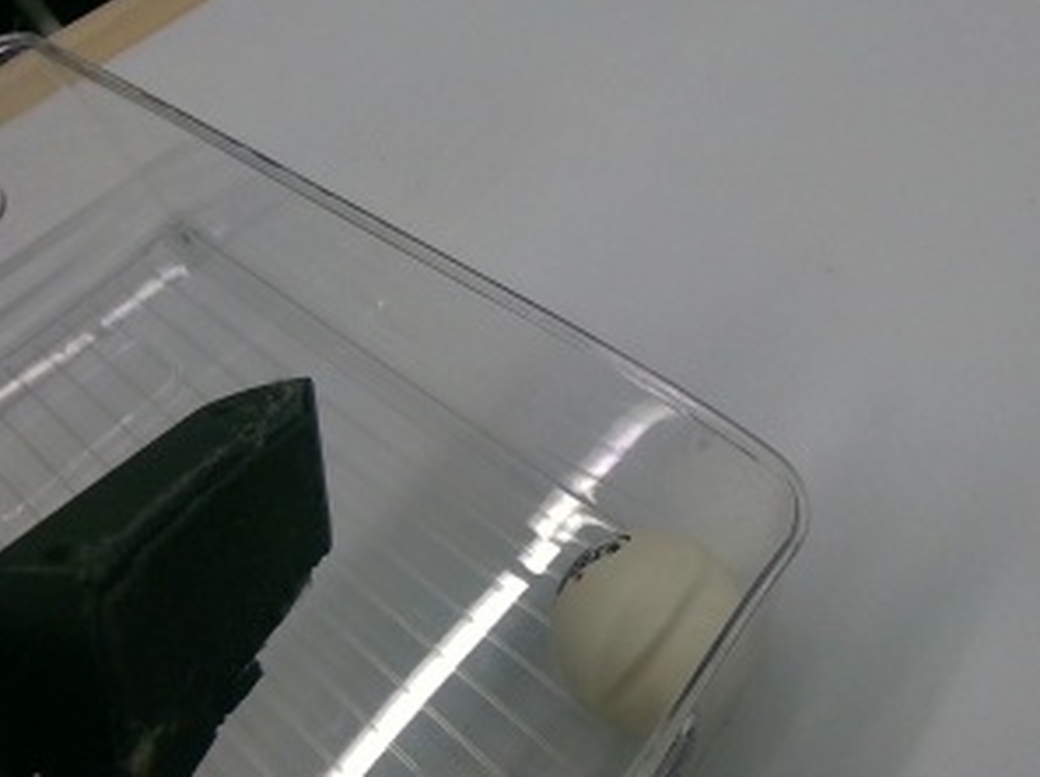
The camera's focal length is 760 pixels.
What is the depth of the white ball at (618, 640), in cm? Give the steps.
Real size ≈ 3.5 cm
Endpoints: (582, 697), (683, 541)
Apparent size = sqrt((683 - 582)^2 + (697 - 541)^2) = 186 px
Depth = focal length * real size / apparent size = 760 * 3.5 / 186 = 14.3 cm
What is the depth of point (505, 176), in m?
0.28
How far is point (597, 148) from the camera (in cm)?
28.6
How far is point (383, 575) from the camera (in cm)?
19.7
